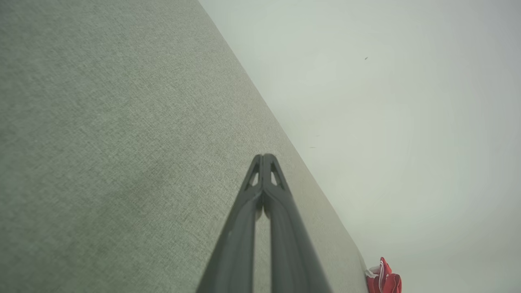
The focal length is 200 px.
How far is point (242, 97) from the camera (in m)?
0.337
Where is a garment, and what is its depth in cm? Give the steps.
Pixel: (384, 278)
Edge pixels: (366, 275), (399, 275)
Size in pixels = 399 - 366 = 33 px
Actual size ≈ 8.3 cm
Distance = focal length * actual size / size in pixels = 200 * 8.3 / 33 = 50.3 cm
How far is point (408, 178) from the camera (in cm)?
67.2
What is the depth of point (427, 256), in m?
0.852
